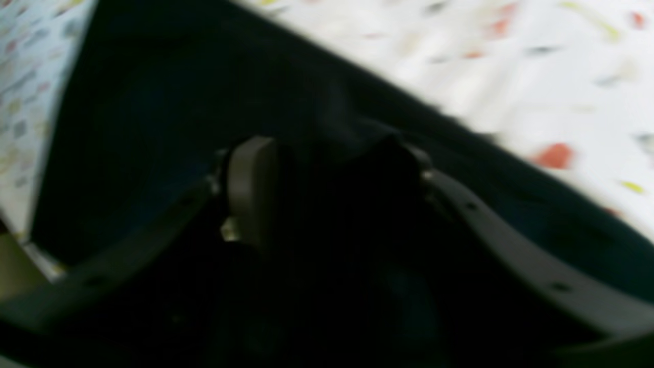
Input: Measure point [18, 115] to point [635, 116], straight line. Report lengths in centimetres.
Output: 40.6 centimetres
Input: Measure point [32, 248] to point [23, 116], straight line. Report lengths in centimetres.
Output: 11.3 centimetres
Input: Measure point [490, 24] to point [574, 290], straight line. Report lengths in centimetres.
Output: 11.2 centimetres
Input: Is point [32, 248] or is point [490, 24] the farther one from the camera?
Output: point [32, 248]
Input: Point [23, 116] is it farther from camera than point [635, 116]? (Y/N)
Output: Y
